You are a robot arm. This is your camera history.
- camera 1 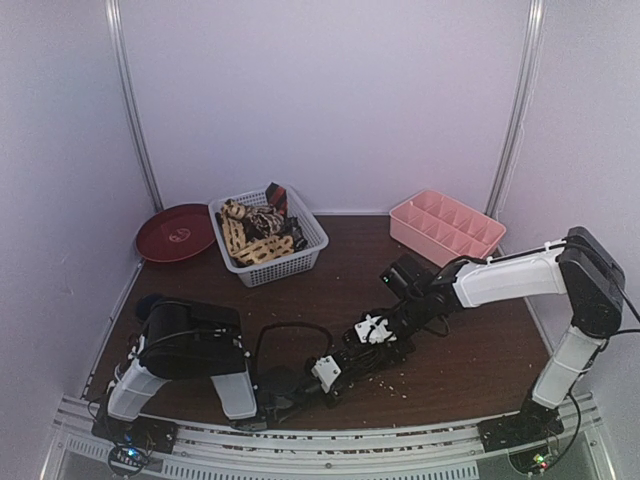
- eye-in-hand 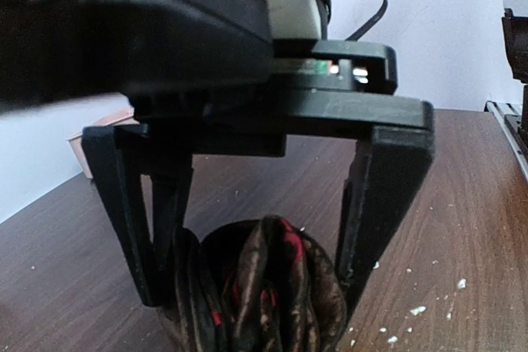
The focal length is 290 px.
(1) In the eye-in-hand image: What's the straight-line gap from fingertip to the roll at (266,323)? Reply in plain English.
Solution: Straight-line range from the fingertips to the roll at (266,323): 2.8 centimetres.
